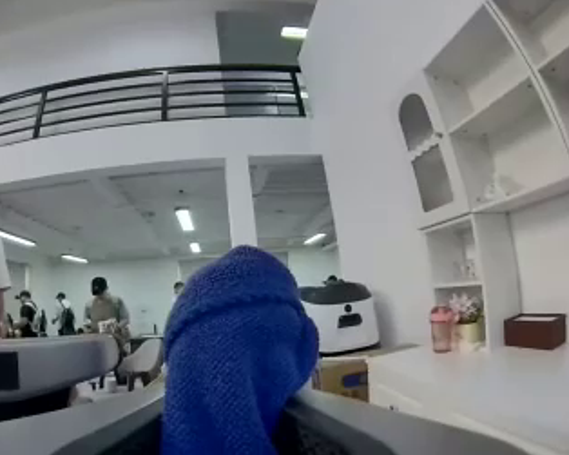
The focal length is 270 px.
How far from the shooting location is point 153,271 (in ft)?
16.372

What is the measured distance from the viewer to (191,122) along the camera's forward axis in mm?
2491

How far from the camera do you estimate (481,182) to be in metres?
1.019

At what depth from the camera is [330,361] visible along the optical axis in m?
1.301

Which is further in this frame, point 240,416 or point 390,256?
point 390,256

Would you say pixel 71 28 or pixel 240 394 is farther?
pixel 71 28

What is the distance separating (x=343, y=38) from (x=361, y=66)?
41.2 cm

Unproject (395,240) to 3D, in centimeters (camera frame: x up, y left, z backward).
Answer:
(-7.7, -72.4, -177.5)

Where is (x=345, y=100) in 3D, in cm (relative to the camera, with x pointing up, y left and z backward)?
(104.9, -52.6, -222.1)

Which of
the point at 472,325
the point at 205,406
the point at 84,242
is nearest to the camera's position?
the point at 205,406

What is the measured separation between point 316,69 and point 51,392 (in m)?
3.133

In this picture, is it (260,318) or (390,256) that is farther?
(390,256)

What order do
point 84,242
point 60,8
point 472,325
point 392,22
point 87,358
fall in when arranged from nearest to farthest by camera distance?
point 87,358, point 472,325, point 392,22, point 60,8, point 84,242

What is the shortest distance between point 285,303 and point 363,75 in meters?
2.228

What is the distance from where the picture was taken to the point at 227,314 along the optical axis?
0.270 ft

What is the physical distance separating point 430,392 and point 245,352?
86.5cm

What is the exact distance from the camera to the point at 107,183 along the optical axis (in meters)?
2.770

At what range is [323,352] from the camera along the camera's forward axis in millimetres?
1543

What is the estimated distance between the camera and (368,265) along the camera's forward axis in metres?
2.094

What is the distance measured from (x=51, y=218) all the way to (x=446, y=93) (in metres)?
5.030

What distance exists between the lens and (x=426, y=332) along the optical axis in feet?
4.842

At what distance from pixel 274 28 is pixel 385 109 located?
3216 mm

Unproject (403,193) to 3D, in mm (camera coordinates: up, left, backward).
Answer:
(213, -732, -1680)
